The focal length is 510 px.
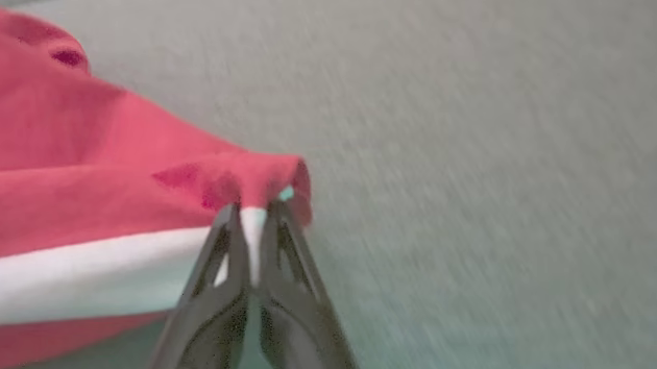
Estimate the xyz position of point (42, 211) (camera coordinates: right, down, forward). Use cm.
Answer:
(-6.7, 0.6, 11.2)

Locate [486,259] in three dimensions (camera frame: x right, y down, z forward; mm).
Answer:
(48, 23, 168)

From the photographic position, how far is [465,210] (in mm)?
181

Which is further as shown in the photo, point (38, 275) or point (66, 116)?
point (66, 116)

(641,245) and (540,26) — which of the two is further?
(540,26)

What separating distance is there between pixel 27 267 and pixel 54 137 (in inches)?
2.47

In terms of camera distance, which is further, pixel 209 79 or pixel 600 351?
pixel 209 79

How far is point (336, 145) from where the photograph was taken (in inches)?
8.00

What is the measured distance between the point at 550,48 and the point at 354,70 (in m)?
0.091

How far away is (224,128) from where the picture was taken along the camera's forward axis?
0.209 metres

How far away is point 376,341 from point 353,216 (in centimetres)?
4.5

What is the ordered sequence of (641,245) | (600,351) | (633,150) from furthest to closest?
(633,150) > (641,245) > (600,351)

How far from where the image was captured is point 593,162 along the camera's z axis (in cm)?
19.8

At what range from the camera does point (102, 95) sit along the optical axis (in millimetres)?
168

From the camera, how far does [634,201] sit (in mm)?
185

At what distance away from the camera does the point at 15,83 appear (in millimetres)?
153

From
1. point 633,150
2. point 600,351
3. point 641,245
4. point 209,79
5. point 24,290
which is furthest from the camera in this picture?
point 209,79

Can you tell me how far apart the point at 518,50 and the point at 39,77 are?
0.677ft

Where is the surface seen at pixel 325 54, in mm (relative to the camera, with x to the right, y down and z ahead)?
(-2, -63, 249)

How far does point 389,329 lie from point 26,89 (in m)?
0.136

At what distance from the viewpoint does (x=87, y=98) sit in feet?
0.539

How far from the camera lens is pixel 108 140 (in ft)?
0.530

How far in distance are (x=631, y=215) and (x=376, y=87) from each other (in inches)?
4.12
